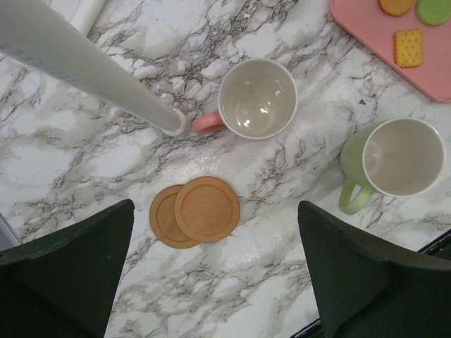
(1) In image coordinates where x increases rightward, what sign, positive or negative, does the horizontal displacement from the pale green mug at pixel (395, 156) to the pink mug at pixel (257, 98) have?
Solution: negative
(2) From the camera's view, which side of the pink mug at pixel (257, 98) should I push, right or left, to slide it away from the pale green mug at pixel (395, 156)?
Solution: right
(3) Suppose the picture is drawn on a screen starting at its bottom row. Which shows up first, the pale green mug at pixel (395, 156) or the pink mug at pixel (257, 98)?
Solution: the pale green mug
